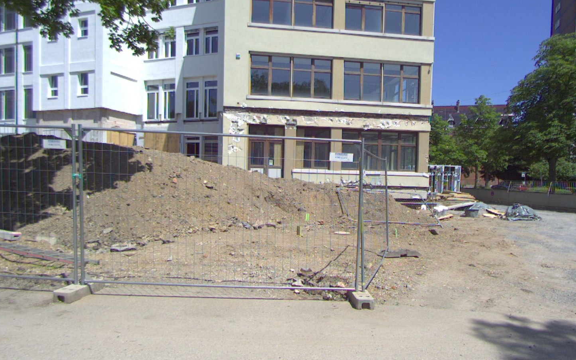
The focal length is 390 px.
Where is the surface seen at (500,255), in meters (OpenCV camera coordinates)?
(4.51, 1.54, 8.21)

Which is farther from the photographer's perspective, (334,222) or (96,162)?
(334,222)

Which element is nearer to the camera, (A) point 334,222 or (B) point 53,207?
(B) point 53,207

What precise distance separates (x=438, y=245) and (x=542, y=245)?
3.33 metres

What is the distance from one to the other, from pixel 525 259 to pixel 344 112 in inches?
694

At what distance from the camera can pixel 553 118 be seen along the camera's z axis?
29.1 m

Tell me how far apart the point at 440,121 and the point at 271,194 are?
42.3 meters

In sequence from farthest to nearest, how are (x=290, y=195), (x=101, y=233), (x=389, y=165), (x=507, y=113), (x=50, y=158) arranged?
(x=507, y=113), (x=389, y=165), (x=290, y=195), (x=50, y=158), (x=101, y=233)

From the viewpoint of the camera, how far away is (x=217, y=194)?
11905mm

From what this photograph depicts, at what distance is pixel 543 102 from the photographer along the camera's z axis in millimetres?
29982

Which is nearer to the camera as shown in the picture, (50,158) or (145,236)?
(145,236)

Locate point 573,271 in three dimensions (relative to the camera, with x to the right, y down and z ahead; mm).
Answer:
(5307, 1635, 7132)

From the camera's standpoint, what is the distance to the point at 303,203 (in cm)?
1368

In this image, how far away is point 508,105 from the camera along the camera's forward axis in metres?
32.1

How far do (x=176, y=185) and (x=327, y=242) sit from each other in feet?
15.5

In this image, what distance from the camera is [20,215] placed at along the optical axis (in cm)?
889

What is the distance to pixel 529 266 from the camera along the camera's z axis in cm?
765

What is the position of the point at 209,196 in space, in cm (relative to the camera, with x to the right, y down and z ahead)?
(-231, 47, 1163)

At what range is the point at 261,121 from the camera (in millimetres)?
24206

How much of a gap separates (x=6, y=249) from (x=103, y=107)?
26.1 m

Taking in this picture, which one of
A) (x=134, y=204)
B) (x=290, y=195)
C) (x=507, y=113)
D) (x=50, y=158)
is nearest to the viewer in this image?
(x=134, y=204)

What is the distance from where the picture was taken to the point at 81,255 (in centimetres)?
670

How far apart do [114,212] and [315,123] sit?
653 inches
